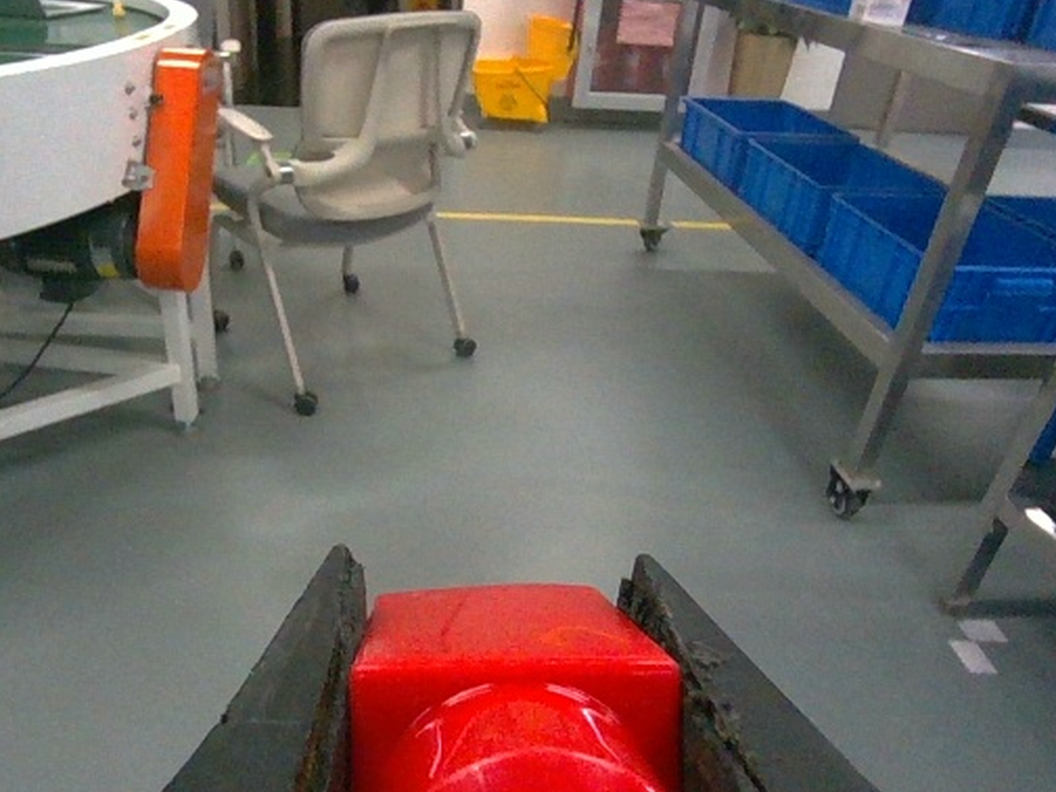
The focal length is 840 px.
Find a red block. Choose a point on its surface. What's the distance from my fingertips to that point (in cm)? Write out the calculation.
Where the fingertips would meet: pixel (482, 584), depth ~ 10.1 cm
Red block: pixel (509, 717), depth ~ 7.2 cm
Ahead = object depth - fingertip depth = 7.2 - 10.1 = -2.9 cm
Right of the fingertips ~ 0.0 cm
Down from the fingertips ~ 0.5 cm
Total distance = sqrt(ahead**2 + right**2 + down**2) = sqrt((-2.9)**2 + 0.0**2 + 0.5**2) = 2.9 cm
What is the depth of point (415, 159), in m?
1.923
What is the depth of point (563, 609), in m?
0.089
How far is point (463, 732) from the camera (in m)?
0.072
